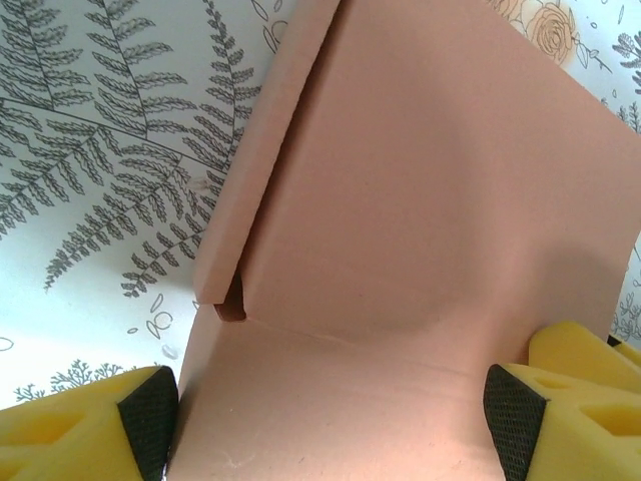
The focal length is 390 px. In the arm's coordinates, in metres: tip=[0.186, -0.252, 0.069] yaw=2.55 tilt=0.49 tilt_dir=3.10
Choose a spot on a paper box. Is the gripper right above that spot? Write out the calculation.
Paper box: at (401, 200)
Spot straight below the gripper: (318, 368)
Offset right in the image ≈ 0.026 m
Offset up in the image ≈ 0.042 m
Image right, in the arm's axes = (cos(yaw), sin(yaw)) = (cos(2.55), sin(2.55)) = (-0.830, 0.558)
Image up, in the arm's axes = (-sin(yaw), cos(yaw)) = (-0.558, -0.830)
Move = offset right × image right + offset up × image up = 0.026 × (-0.830, 0.558) + 0.042 × (-0.558, -0.830) = (-0.045, -0.020) m
Goal = tip + move = (0.186, -0.252) + (-0.045, -0.020) = (0.141, -0.272) m
Distance to move = √((-0.045)² + (-0.020)²) = 0.049 m
Lined up (within 0.02 m)? 0.049 ≥ 0.02, so no
